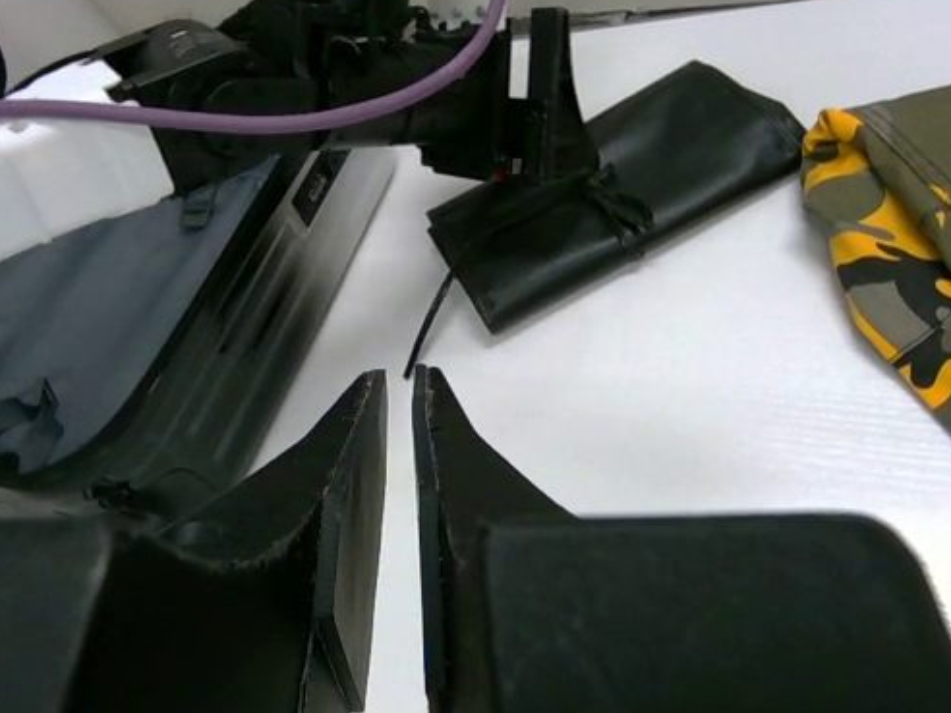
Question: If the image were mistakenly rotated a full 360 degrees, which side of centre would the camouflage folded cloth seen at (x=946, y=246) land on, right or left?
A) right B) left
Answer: A

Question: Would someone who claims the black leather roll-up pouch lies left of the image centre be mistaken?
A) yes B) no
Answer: A

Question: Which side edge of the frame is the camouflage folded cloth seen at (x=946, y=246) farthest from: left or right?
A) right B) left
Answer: B

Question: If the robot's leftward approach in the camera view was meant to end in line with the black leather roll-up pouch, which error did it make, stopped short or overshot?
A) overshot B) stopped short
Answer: A

